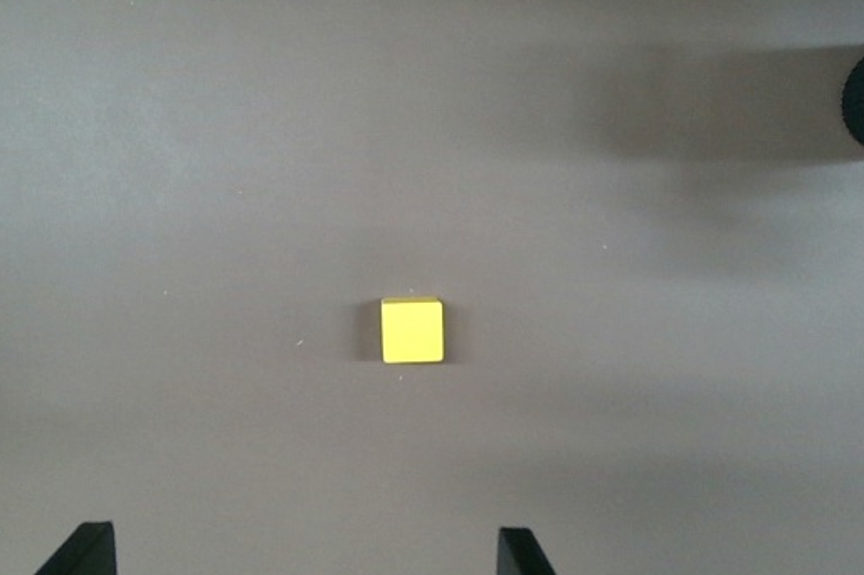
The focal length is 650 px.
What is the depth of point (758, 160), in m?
0.55
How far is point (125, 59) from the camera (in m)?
0.57
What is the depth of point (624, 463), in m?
0.59
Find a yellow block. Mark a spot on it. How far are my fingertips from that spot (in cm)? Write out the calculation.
Where the fingertips would meet: pixel (312, 543), depth ≈ 16.4 cm
Yellow block: pixel (412, 321), depth ≈ 55.1 cm
Forward = object depth − fingertip depth = 55.1 − 16.4 = 38.7 cm
Right of the fingertips ≈ 5.9 cm
Down from the fingertips ≈ -4.7 cm
Distance = √(forward² + right² + down²) = √(38.7² + 5.9² + (-4.7)²) = 39.4 cm
